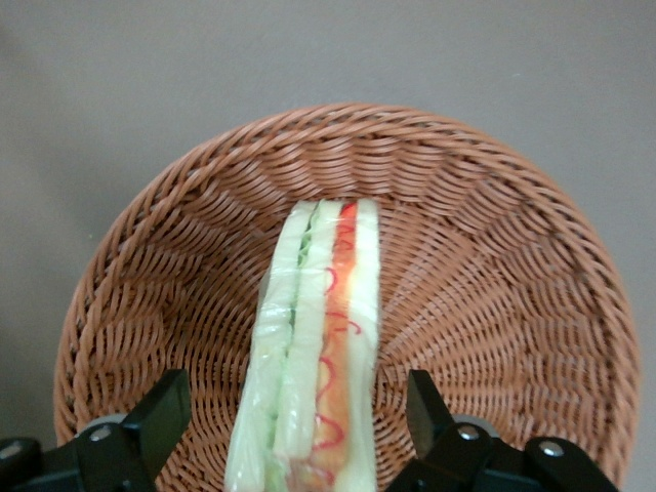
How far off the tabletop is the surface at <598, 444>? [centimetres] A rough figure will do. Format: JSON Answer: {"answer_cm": 5}
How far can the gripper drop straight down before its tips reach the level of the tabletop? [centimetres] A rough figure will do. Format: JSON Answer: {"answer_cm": 9}
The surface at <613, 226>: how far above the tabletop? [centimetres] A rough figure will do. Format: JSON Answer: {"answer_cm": 0}
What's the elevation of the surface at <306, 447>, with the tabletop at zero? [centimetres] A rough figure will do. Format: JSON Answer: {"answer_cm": 13}
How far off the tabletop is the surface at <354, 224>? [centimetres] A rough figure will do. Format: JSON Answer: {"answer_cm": 4}
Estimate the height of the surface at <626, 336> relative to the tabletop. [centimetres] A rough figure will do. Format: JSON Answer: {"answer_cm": 5}
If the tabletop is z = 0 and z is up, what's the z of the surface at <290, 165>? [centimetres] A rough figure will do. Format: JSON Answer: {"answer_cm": 4}
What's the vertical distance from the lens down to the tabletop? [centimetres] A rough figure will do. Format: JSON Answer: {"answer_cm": 25}
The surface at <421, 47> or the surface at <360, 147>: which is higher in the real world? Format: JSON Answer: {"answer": "surface at <360, 147>"}
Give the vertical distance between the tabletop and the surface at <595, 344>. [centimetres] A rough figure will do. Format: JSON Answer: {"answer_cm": 5}
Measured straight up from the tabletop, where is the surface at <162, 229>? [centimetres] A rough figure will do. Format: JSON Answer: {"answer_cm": 5}
